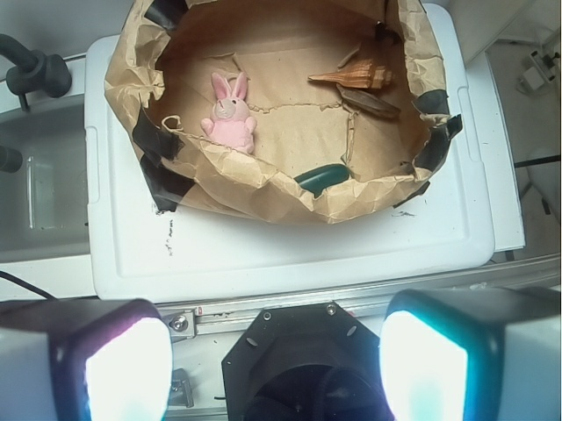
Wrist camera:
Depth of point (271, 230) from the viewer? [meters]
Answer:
0.28
